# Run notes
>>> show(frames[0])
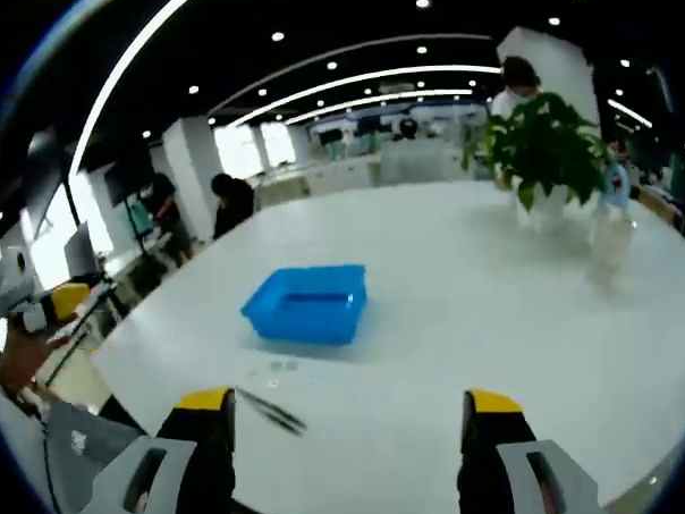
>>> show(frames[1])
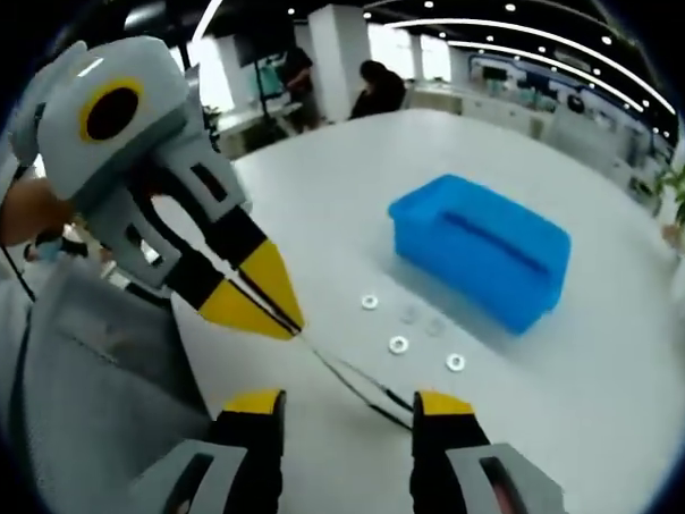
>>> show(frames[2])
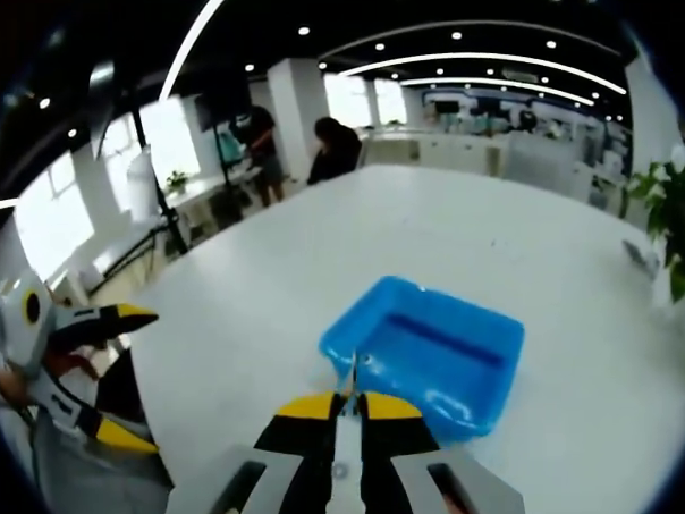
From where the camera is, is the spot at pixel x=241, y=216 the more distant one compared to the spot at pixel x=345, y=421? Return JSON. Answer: {"estimate": true}
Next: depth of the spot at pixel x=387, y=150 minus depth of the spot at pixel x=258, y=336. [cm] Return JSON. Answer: {"estimate_cm": 310}
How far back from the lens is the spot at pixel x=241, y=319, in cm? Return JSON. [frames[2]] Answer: {"estimate_cm": 34}
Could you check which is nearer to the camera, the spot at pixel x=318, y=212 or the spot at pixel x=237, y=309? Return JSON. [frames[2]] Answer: {"estimate": "spot at pixel x=237, y=309"}
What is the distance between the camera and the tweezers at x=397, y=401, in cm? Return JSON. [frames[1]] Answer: {"estimate_cm": 14}
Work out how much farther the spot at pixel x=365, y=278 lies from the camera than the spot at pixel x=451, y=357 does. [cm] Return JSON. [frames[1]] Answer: {"estimate_cm": 7}
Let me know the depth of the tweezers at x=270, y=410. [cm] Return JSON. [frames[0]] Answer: {"estimate_cm": 22}
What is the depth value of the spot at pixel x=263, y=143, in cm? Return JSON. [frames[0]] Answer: {"estimate_cm": 492}
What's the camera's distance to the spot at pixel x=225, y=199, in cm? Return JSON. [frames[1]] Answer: {"estimate_cm": 10}
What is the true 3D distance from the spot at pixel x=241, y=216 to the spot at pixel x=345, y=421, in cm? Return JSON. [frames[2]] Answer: {"estimate_cm": 220}
